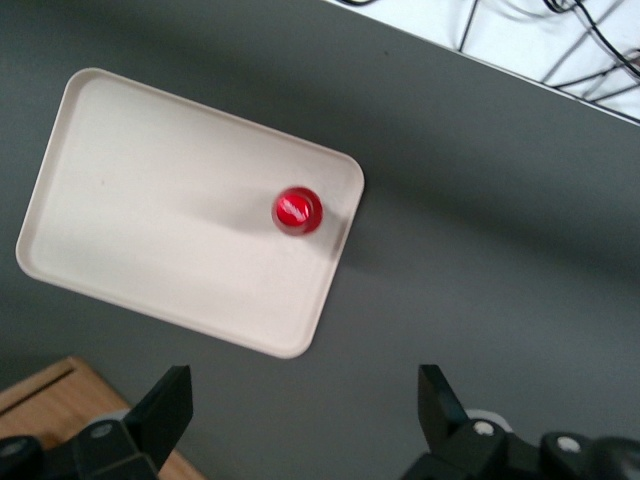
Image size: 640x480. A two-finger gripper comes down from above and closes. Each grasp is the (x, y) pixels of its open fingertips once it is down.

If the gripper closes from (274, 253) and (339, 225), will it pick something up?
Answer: No

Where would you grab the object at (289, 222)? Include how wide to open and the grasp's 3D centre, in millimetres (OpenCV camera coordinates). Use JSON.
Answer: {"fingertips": [[273, 236], [322, 186]], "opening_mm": 72, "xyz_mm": [-27, -29, 392]}

